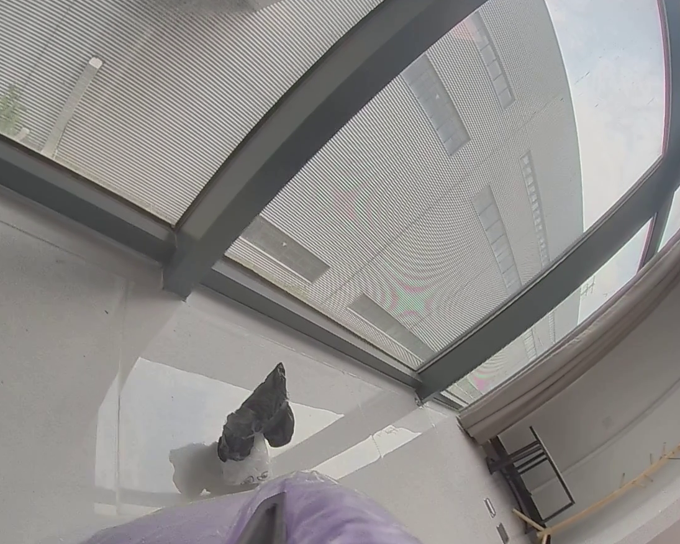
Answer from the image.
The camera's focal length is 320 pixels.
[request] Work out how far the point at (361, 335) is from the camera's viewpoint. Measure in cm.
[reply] 126.0 cm.
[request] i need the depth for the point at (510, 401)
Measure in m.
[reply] 1.976 m.
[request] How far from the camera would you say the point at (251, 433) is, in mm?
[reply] 419 mm.
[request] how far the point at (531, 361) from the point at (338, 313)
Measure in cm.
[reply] 173.5 cm.
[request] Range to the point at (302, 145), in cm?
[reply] 58.5 cm.
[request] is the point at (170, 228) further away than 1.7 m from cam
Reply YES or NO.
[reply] NO.
